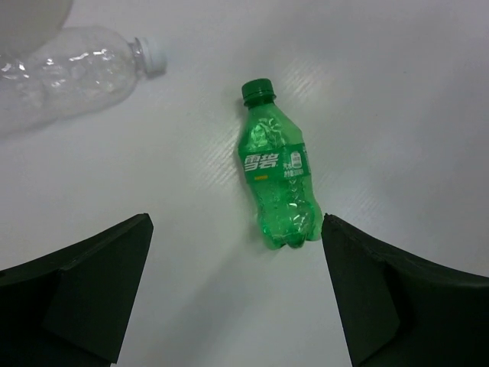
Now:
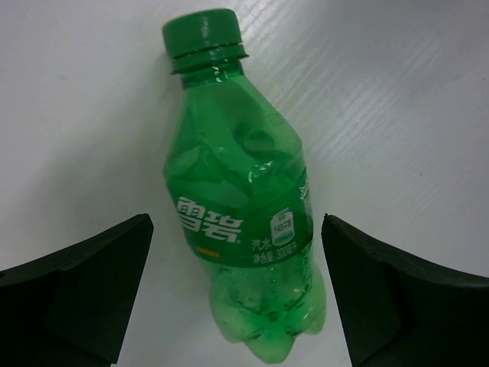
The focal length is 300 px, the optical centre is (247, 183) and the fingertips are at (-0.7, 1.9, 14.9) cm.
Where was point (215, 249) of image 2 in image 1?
[265, 174]
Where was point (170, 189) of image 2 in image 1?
[241, 155]
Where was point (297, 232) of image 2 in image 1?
[303, 165]
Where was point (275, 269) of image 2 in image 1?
[294, 183]
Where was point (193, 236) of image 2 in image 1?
[253, 173]
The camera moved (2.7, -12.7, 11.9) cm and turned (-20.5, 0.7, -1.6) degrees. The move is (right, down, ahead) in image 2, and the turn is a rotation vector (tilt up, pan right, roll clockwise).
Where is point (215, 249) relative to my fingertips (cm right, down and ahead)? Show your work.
Same point in image 1: (265, 174)
Lens distortion: small
Corrected for the turn = (265, 174) rotated by (20.5, -0.7, 1.6) degrees = (264, 61)
Parallax in y = 61 − 249 = -188 px
Pixels from centre = 61 − 183 = -122 px
Depth = (focal length × move down − pixels from centre × move ahead) ÷ parallax = (300 × (-12.7) − (-122) × 11.9) ÷ (-188) = (-3810 − (-1451.8)) ÷ (-188) = -2358.2 ÷ (-188) = 12.5 cm
Right of the camera = (x − centre x) × depth ÷ focal length = (215 − 247) × 12.5 ÷ 300 = -1.3 cm
Down from the camera = (y − centre y) × depth ÷ focal length = (249 − 183) × 12.5 ÷ 300 = 2.8 cm
Offset = (right, down, depth) − fingertips = (-1.3, 2.8, 12.5) − (-0.7, 1.9, 14.9) = (-0.6, 0.9, -2.4) cm
Between the fingers? maybe
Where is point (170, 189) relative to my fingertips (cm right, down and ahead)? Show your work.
Same point in image 1: (241, 155)
Lens distortion: small
Corrected for the turn = (241, 155) rotated by (20.5, -0.7, 1.6) degrees = (239, 38)
Parallax in y = 38 − 189 = -151 px
Pixels from centre = 38 − 183 = -145 px
Depth = (focal length × move down − pixels from centre × move ahead) ÷ parallax = (300 × (-12.7) − (-145) × 11.9) ÷ (-151) = (-3810 − (-1725.5)) ÷ (-151) = -2084.5 ÷ (-151) = 13.8 cm
Right of the camera = (x − centre x) × depth ÷ focal length = (170 − 247) × 13.8 ÷ 300 = -3.5 cm
Down from the camera = (y − centre y) × depth ÷ focal length = (189 − 183) × 13.8 ÷ 300 = 0.3 cm
Offset = (right, down, depth) − fingertips = (-3.5, 0.3, 13.8) − (-0.7, 1.9, 14.9) = (-2.8, -1.6, -1.1) cm
Between the fingers? no
